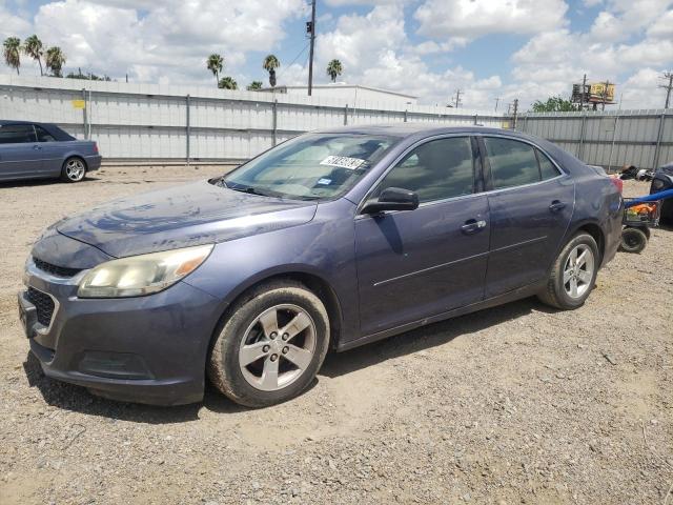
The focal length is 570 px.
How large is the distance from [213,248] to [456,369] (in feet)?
6.02

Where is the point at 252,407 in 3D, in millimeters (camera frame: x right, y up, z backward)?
(-458, -850, -3117)

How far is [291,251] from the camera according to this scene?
304cm

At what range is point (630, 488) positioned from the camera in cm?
261

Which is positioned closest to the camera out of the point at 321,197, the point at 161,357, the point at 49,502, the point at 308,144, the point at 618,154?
the point at 49,502

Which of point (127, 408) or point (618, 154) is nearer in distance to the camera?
point (127, 408)

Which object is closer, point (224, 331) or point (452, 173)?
point (224, 331)

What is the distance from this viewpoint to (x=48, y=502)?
2.36 m

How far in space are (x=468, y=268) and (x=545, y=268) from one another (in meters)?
1.00

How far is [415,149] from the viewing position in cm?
380

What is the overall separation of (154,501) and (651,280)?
5.52 meters

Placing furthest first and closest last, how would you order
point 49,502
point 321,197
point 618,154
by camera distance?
point 618,154 → point 321,197 → point 49,502

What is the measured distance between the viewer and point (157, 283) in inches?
108

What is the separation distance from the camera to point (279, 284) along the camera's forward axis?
9.97 feet

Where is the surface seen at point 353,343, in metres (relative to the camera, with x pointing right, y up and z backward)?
(0.11, -0.56, -3.48)

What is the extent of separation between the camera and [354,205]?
3373 millimetres

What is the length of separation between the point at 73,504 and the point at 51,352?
2.86ft

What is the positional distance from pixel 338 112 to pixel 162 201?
763 inches

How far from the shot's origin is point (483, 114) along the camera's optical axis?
26156 mm

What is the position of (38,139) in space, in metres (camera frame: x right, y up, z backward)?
(-6.65, 2.52, -12.69)

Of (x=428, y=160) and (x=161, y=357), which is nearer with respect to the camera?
(x=161, y=357)

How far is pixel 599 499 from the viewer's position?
8.27 ft

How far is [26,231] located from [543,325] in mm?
6558
